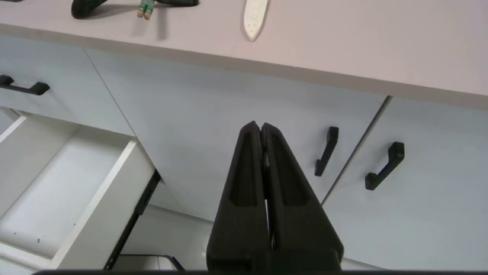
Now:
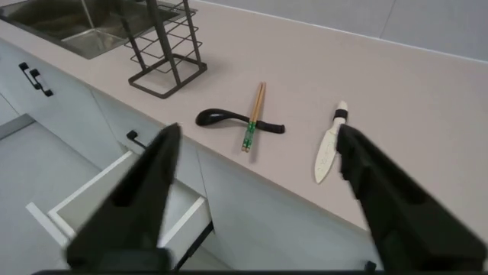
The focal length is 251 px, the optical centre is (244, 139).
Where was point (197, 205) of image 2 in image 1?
[127, 152]
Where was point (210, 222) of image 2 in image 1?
[155, 171]
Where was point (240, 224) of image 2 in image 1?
[185, 155]
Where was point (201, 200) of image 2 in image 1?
[132, 144]
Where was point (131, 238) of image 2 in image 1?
on the gripper
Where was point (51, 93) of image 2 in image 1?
out of view
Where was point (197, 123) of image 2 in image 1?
[74, 16]
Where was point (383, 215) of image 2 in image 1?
on the gripper
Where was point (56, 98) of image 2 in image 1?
out of view
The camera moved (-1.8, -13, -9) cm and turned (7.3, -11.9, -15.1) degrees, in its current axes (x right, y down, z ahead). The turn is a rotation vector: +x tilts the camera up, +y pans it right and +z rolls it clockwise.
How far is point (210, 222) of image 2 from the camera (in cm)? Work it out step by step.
Same point in image 1: (155, 171)
Lens distortion: small
With the camera's turn undone = (155, 171) rotated by (-7.3, 11.9, 15.1) degrees = (200, 184)
Parallax in y = 184 - 222 = -38 px
Pixels from centre = 184 - 139 = 45 px
Depth = (focal length × move down - pixels from centre × move ahead) / parallax = (251 × (-13) - 45 × (-9)) / (-38) = (-3263 - (-405)) / (-38) = -2858 / (-38) = 75.2 cm
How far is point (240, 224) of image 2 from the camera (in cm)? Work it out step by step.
Same point in image 1: (185, 155)
Lens distortion: small
With the camera's turn undone = (185, 155) rotated by (-7.3, 11.9, 15.1) degrees = (231, 177)
Parallax in y = 177 - 224 = -47 px
Pixels from centre = 177 - 139 = 38 px
Depth = (focal length × move down - pixels from centre × move ahead) / parallax = (251 × (-13) - 38 × (-9)) / (-47) = (-3263 - (-342)) / (-47) = -2921 / (-47) = 62.1 cm
